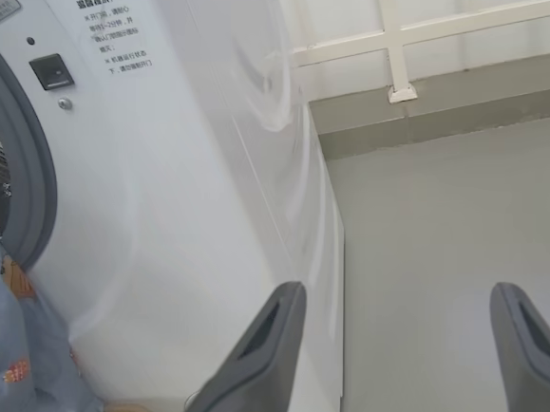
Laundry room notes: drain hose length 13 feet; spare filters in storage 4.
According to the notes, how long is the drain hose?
The drain hose is 13 feet long.
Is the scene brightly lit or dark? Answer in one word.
Bright
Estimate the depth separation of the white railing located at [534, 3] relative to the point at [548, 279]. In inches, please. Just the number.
14.6
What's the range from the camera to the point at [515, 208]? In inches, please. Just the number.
31.1
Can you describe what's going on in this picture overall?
A white front-loading machine, which looks like a washer or dryer, stands on a plain grey floor with blue-grey patterned fabric hanging out of its round opening. A white railing runs along a low ledge at the back. Two dark grey gripper fingers reach in from the bottom edge.
